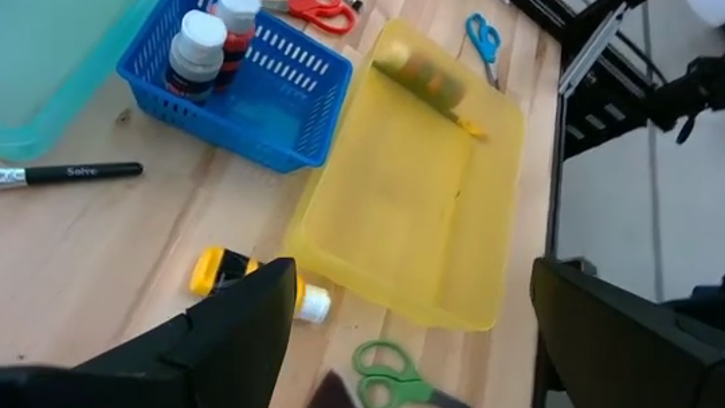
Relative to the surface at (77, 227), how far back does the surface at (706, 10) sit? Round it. 3.38 metres
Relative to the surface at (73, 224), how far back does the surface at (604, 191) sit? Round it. 1.92 metres
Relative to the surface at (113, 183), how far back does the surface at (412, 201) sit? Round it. 0.13 metres
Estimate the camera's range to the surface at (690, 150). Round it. 2.93 metres
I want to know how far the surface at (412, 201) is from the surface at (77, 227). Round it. 0.28 metres
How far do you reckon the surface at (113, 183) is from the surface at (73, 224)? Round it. 0.04 metres
